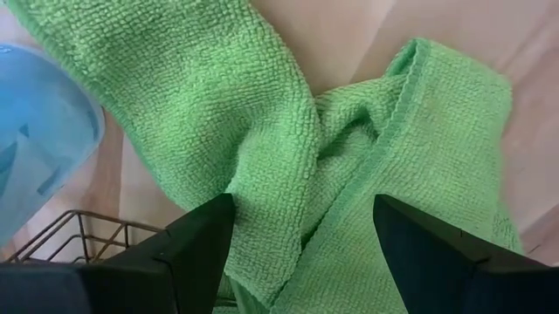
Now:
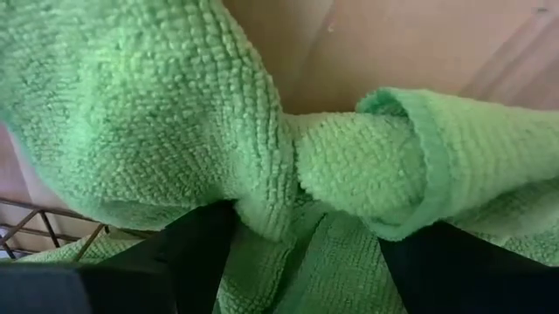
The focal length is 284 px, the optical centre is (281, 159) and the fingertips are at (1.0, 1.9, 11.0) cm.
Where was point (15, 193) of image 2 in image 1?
[112, 210]
